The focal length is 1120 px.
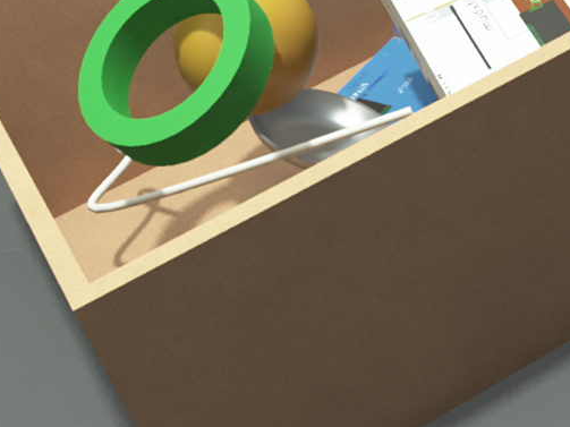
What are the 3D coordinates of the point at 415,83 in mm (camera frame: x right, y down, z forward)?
(82, -82, 704)

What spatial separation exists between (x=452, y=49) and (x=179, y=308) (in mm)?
213

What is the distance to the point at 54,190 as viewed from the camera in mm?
730

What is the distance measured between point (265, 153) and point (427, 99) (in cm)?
11.6

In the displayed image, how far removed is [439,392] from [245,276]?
0.472ft

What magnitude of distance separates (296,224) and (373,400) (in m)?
0.12

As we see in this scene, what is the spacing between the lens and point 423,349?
0.52 meters

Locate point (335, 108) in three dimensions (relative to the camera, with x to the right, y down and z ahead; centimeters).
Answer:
(3.1, -6.5, 69.0)

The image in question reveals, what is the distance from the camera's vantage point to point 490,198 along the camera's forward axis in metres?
0.48

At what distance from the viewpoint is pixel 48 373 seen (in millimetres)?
639

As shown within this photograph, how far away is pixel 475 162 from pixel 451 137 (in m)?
0.02

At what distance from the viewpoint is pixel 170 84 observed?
28.61 inches

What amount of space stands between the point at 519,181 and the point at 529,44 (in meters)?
0.10

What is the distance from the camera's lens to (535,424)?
0.53 meters

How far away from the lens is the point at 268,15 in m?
0.60

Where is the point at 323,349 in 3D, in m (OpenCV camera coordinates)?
(0.017, 0.059, 0.487)

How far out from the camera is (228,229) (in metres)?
0.43

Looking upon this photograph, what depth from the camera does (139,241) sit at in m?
0.70
